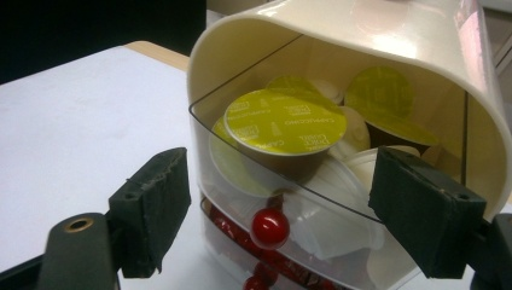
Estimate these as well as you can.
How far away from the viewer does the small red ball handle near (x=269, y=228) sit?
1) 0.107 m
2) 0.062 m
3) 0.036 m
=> 1) 0.107 m
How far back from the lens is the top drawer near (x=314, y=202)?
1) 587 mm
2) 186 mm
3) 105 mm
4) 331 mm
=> 3) 105 mm
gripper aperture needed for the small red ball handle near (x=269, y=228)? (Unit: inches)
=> 0.6 in.
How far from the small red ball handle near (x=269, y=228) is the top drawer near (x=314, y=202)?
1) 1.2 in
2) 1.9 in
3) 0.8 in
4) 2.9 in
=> 3) 0.8 in
